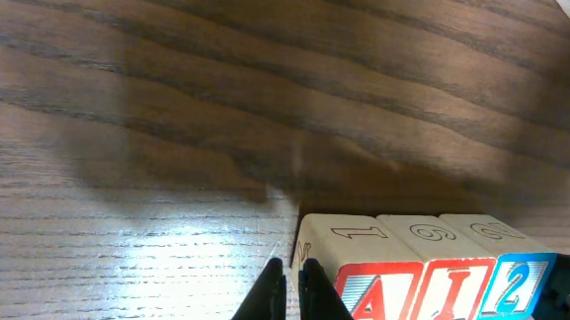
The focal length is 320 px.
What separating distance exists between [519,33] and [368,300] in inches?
4.41

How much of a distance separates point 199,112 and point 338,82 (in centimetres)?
4.6

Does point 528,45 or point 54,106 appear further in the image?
point 528,45

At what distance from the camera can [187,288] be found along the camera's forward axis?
0.114 meters

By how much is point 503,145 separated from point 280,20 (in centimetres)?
10.6

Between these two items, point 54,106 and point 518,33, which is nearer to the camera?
point 54,106

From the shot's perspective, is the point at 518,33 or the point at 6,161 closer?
the point at 6,161

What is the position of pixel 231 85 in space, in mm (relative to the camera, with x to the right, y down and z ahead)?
(-16, -23, 98)

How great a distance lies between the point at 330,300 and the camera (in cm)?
7.0

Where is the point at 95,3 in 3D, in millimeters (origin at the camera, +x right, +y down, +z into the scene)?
(-49, -41, 84)

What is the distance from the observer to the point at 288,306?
12.8 centimetres

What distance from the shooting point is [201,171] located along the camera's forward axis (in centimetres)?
10.3

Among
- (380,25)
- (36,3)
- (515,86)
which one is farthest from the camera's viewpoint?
(515,86)

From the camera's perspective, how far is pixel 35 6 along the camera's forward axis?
0.081 m

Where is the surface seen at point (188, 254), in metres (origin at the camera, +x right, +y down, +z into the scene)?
(-0.033, 0.033, 0.111)

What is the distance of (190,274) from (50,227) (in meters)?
0.045

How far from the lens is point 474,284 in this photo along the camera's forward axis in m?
0.104

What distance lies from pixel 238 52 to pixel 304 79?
0.073ft

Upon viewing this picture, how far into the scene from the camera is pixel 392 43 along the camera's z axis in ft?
0.352

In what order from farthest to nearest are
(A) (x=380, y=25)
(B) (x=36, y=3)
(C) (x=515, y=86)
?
(C) (x=515, y=86), (A) (x=380, y=25), (B) (x=36, y=3)

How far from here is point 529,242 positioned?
117 millimetres

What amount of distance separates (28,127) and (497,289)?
0.155m

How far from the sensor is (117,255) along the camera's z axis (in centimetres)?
10.4
